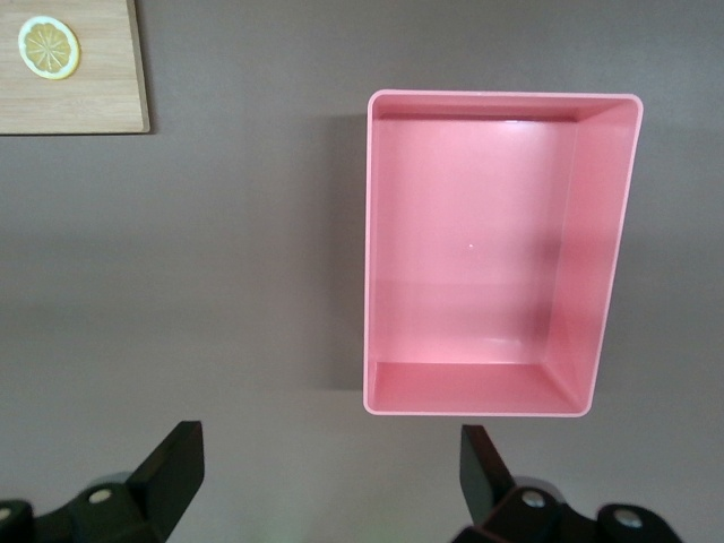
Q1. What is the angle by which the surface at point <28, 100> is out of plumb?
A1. 87°.

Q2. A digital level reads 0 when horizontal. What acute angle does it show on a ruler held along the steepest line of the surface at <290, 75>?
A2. 0°.

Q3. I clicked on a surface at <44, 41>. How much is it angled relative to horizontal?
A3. 0°.

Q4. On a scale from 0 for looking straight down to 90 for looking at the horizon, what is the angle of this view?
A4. 16°.

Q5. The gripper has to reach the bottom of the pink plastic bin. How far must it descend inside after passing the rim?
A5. 4 inches.

